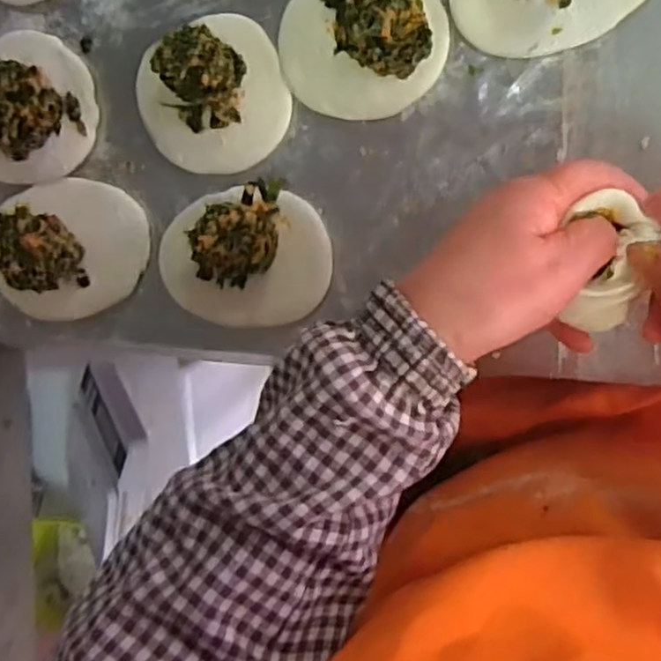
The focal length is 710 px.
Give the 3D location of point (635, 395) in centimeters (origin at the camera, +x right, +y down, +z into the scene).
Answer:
(17.4, 3.4, 39.7)

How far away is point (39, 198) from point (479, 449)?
0.292 m

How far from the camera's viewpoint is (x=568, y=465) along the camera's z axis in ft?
1.188

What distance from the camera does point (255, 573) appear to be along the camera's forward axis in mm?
285

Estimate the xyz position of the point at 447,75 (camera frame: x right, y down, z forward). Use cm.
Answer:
(6.4, -13.8, 35.7)

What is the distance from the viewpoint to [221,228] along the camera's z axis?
37.7cm

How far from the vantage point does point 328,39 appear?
1.197ft

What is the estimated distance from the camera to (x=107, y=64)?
0.408 meters

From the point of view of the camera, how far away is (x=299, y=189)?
0.396 m

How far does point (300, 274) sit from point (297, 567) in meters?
0.163

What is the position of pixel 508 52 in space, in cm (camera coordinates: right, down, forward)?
(9.4, -14.6, 34.1)

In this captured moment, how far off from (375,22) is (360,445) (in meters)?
0.205

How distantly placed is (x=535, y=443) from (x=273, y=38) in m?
0.269

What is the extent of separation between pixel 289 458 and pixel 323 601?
61 mm

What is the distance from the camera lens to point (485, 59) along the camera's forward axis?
13.66 inches

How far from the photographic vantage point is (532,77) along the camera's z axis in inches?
13.61

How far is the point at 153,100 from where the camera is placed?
39.8cm
